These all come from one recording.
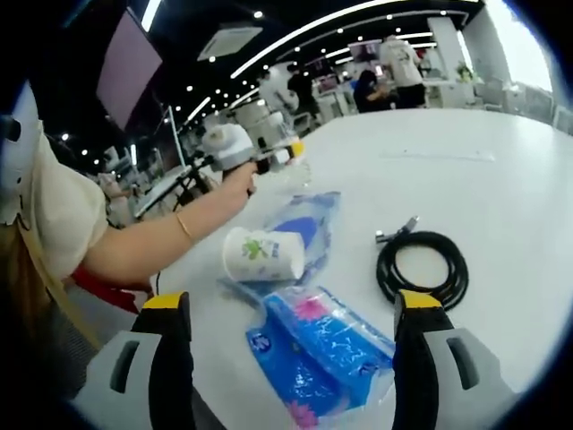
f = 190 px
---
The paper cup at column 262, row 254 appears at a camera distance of 7.6 inches.
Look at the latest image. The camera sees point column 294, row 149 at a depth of 13.9 inches.
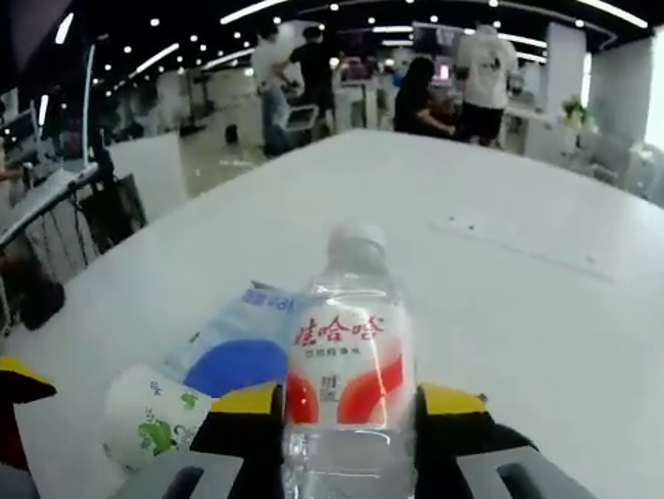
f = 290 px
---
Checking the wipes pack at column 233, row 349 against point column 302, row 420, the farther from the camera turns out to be the wipes pack at column 233, row 349.
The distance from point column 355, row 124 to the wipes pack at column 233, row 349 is 140.5 inches.
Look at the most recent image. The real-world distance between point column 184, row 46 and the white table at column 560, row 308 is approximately 205.1 inches.
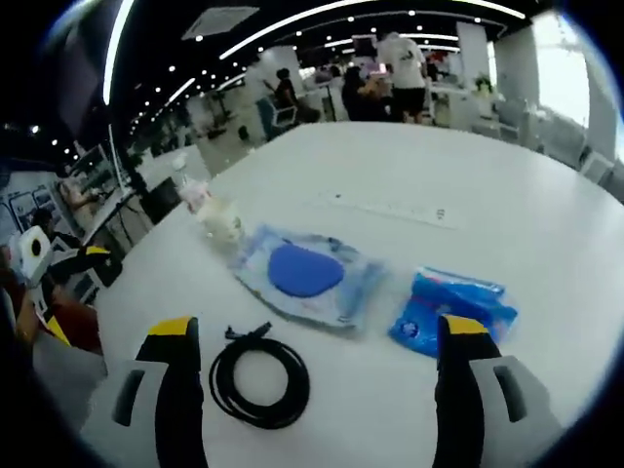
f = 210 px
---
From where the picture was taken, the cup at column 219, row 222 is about 11.7 inches away.
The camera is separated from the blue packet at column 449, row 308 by 6.6 inches.
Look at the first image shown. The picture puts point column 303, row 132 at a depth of 117.0 inches.
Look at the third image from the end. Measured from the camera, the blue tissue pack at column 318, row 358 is 4.4 inches away.
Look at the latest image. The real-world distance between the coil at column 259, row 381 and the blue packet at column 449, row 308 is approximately 8.4 inches.
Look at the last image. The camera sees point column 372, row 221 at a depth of 12.7 inches.
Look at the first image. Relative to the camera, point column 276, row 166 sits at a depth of 12.8 inches.
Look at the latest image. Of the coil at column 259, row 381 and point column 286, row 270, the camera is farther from point column 286, row 270.
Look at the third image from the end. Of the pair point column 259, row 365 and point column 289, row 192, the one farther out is point column 289, row 192.
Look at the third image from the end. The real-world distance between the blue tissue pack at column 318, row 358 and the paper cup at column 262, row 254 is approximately 4.6 inches.
